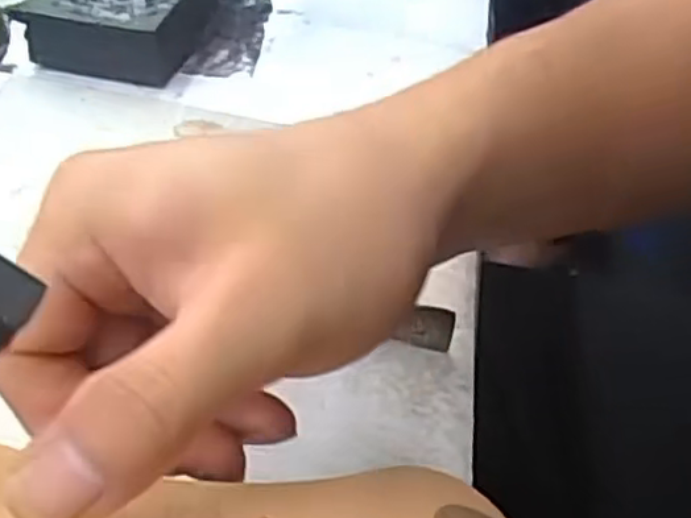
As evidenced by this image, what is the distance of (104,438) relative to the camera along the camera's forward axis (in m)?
0.165

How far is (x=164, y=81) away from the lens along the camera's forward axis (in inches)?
17.30

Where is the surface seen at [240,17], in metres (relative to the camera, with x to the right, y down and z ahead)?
(-0.061, -0.141, 0.494)

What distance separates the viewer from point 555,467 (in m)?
0.526

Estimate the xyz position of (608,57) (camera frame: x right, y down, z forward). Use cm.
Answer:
(7.7, -5.9, 25.0)

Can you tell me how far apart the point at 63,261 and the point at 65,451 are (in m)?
0.051

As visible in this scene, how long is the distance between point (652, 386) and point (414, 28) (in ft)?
0.869

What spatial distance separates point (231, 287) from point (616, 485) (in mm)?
415

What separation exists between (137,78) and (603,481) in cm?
36.4

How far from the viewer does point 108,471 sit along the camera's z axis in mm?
165

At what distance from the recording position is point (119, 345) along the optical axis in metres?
0.224

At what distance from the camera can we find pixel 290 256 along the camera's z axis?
0.604ft

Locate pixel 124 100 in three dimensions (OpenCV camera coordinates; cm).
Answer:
(-11.4, -8.2, 43.6)

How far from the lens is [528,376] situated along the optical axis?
1.742ft

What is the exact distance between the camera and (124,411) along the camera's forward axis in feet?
0.546

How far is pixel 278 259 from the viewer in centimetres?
18.3

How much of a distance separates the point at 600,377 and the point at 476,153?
351 millimetres
